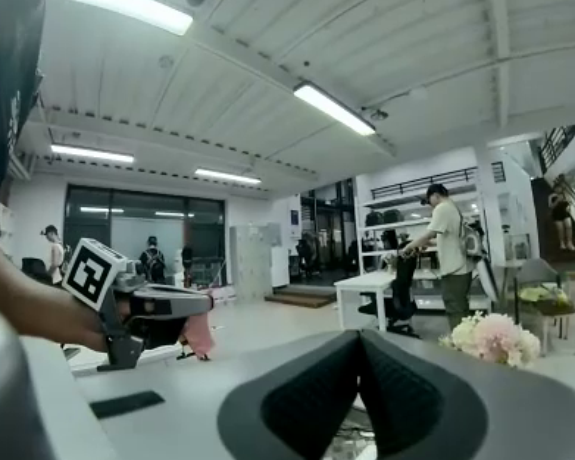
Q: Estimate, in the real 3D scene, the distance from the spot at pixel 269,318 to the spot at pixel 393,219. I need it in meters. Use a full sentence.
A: The segment joining the spot at pixel 269,318 and the spot at pixel 393,219 has a length of 2.66 meters.
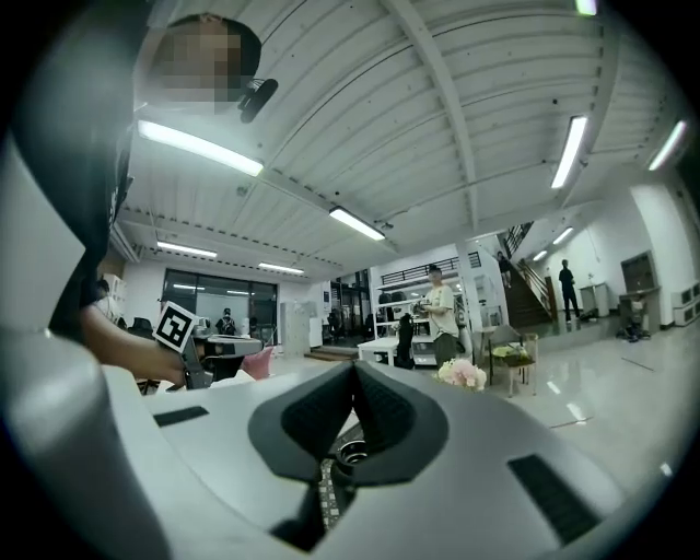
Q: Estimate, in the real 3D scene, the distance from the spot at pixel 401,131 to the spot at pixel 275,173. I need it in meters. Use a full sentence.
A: The segment joining the spot at pixel 401,131 and the spot at pixel 275,173 has a length of 1.48 meters.
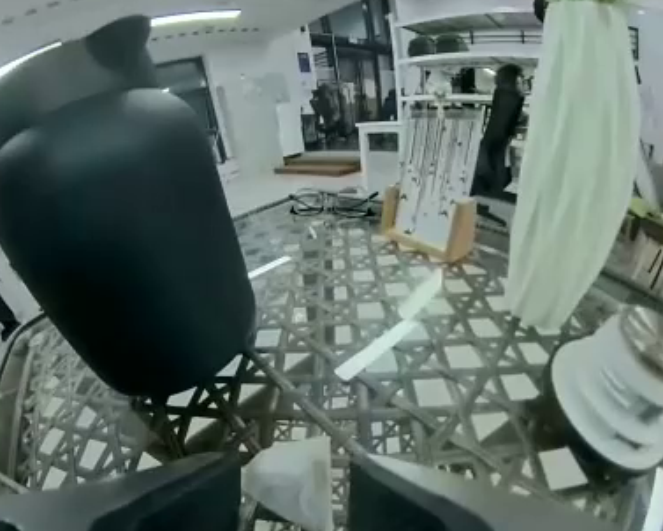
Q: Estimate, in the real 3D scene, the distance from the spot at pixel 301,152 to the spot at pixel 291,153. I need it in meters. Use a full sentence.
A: The segment joining the spot at pixel 301,152 and the spot at pixel 291,153 has a length of 0.25 meters.
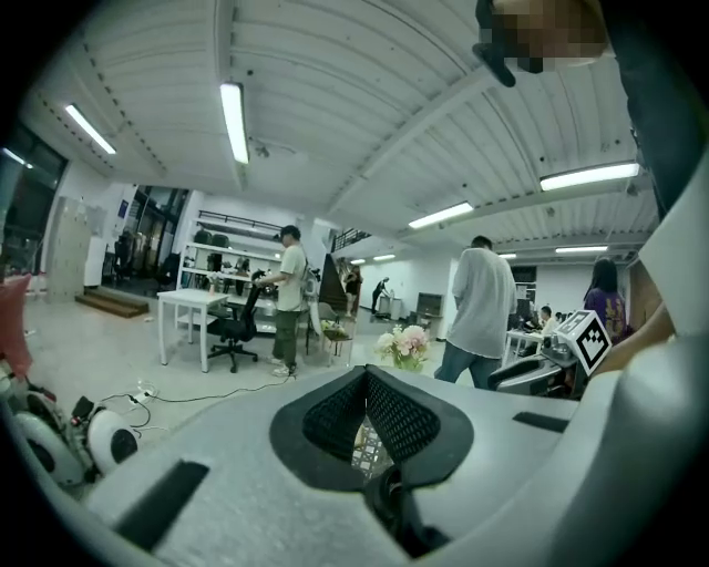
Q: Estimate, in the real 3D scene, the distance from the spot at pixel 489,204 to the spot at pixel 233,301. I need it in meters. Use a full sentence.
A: The segment joining the spot at pixel 489,204 and the spot at pixel 233,301 has a length of 4.57 meters.
